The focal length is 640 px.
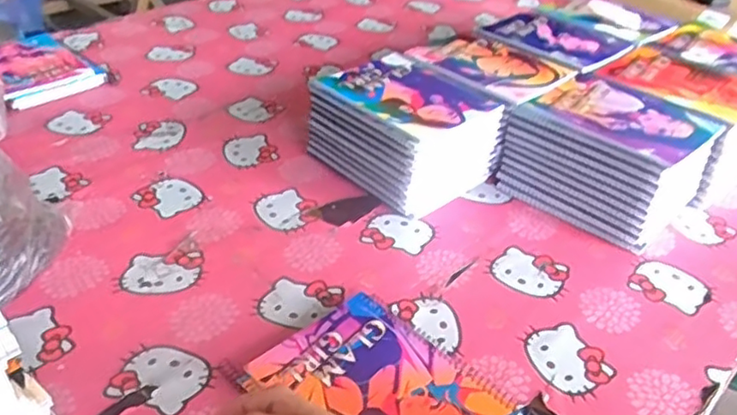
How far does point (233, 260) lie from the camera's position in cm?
72.2

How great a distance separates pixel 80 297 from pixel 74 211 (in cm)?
15.7

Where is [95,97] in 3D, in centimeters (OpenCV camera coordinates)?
(-44.4, -17.9, 104.0)

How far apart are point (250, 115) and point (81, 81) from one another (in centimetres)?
29.9

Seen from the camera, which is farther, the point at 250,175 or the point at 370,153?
the point at 250,175

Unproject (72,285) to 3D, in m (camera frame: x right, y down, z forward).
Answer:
(-0.314, 0.082, 0.679)

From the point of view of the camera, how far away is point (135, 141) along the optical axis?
0.93 meters

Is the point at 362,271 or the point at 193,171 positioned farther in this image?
the point at 193,171

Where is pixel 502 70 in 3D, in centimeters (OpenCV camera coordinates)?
(18.6, -19.0, 88.8)

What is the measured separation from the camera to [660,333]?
668 mm

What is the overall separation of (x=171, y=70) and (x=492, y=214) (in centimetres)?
65.3

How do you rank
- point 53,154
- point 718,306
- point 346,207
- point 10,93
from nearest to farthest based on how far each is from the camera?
1. point 718,306
2. point 346,207
3. point 53,154
4. point 10,93

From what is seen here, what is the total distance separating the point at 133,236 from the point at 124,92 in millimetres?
399

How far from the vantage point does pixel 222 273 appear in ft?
2.31

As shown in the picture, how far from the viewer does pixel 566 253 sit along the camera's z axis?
76.1cm

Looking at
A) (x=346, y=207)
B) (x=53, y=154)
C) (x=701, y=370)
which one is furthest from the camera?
(x=53, y=154)

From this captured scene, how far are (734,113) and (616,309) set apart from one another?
1.129ft

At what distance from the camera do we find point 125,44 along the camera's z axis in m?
1.23

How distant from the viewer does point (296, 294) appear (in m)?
0.68

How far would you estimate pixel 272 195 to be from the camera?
0.83 metres

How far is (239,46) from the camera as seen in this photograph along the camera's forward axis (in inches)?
49.49

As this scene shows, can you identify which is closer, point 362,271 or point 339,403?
point 339,403

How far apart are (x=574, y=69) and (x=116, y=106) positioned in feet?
2.31
